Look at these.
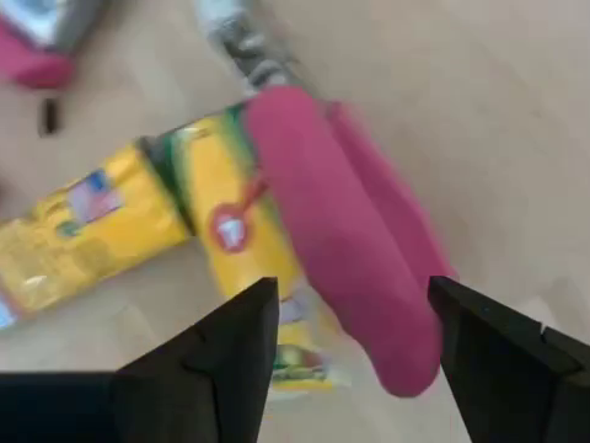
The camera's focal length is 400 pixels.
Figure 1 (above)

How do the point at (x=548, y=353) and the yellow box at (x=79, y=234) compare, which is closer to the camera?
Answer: point at (x=548, y=353)
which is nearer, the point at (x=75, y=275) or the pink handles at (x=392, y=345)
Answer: pink handles at (x=392, y=345)
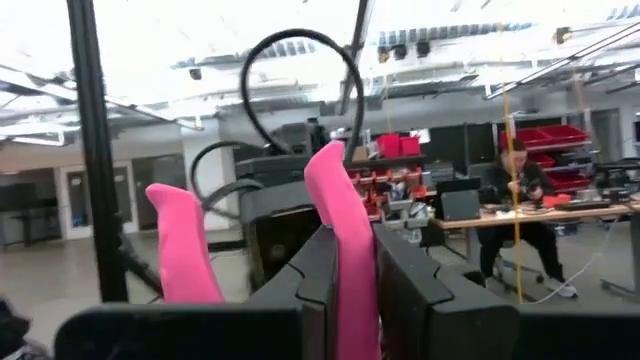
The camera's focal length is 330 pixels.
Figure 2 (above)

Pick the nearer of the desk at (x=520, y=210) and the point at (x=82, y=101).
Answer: point at (x=82, y=101)
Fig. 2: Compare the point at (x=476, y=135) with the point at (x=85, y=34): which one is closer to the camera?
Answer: point at (x=85, y=34)
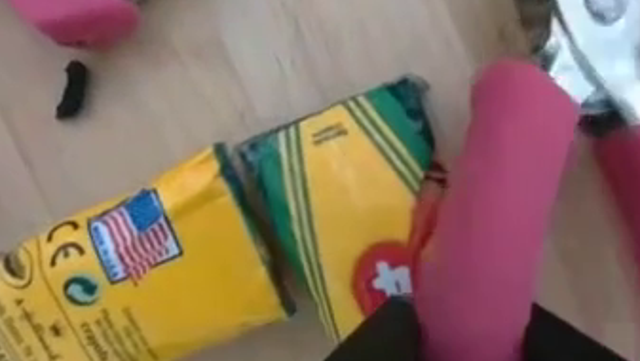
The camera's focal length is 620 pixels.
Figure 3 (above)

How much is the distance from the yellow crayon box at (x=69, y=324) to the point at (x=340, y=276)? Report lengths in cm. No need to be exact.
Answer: 5
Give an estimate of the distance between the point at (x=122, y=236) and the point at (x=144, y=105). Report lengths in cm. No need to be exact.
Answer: 3
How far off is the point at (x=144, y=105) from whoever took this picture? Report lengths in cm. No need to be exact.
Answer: 13
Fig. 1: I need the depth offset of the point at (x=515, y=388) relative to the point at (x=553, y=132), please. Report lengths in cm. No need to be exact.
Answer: -7
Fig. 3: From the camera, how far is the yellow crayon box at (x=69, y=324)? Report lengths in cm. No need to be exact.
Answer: 11
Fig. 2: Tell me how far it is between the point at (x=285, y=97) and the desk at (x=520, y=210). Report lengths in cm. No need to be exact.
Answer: 318
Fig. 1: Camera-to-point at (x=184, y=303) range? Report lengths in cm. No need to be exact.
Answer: 15
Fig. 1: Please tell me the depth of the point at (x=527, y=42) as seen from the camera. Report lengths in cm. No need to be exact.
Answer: 13
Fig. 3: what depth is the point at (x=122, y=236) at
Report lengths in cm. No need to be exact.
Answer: 11
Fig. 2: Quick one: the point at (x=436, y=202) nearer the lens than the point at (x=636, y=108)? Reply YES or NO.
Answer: YES
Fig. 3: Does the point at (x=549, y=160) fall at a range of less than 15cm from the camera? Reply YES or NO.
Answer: YES
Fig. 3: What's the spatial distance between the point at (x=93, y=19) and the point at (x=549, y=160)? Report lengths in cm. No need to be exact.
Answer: 9
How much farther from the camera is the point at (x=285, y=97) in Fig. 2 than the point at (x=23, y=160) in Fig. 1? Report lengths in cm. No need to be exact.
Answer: 425
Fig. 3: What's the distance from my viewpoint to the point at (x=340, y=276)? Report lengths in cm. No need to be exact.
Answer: 11
